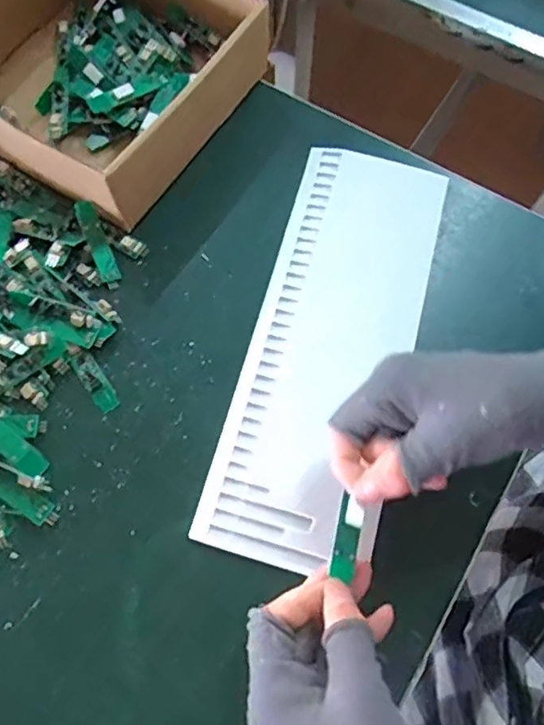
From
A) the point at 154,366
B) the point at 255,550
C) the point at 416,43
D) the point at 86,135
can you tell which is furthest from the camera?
the point at 416,43

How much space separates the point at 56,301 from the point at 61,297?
0.040 feet

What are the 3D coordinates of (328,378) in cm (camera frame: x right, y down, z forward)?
(3.7, 1.0, 40.0)

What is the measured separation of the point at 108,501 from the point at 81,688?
0.337ft

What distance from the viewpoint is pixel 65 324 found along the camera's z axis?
1.336 feet

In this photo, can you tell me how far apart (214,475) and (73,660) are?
0.429 feet

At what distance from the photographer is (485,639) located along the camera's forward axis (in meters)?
0.392

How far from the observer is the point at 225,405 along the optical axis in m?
0.400

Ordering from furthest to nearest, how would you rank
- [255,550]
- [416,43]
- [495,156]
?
[495,156]
[416,43]
[255,550]

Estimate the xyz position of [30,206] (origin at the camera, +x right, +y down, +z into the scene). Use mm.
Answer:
(-185, -120, 445)

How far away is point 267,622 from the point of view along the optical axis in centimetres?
32.1

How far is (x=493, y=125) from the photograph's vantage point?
0.608 meters

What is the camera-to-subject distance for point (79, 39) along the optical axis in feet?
1.596

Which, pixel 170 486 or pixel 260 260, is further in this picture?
pixel 260 260

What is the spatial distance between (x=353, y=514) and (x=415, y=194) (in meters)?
0.252

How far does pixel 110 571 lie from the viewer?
0.369m

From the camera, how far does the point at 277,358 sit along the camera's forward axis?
40.4cm

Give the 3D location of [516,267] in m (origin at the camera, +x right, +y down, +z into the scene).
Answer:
(0.177, -0.070, 0.431)

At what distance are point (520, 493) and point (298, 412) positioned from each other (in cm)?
22.4

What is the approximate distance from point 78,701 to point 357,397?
0.767ft

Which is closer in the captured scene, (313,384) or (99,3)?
(313,384)

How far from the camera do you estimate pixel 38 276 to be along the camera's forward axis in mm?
415
